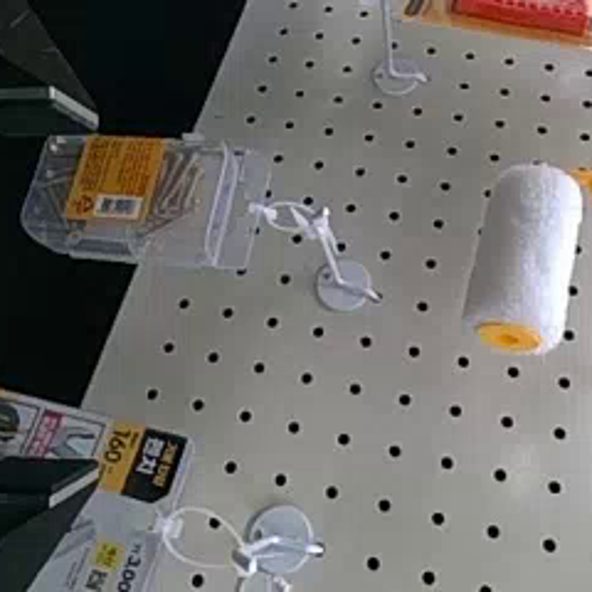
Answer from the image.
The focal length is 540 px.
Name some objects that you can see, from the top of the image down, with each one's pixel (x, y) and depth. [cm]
- white pegboard hook: [400, 77]; 38.8 cm
- white paint roller: [516, 294]; 21.4 cm

